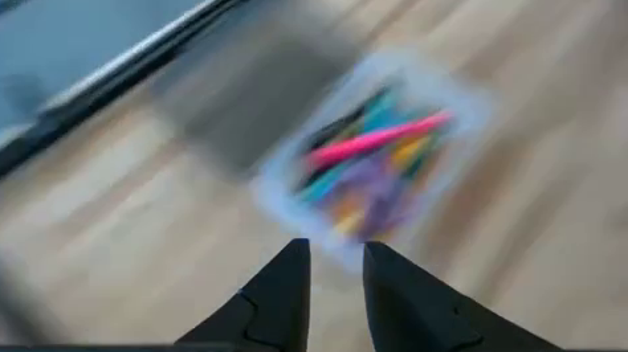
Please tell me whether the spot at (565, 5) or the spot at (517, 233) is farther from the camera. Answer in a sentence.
I think the spot at (565, 5).

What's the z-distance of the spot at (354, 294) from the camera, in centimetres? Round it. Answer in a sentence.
Its depth is about 37 cm.

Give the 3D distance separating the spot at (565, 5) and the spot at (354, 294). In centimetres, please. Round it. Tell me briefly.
Roughly 46 cm.

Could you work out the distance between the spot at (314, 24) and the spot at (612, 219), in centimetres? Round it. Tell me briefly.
Just about 37 cm.

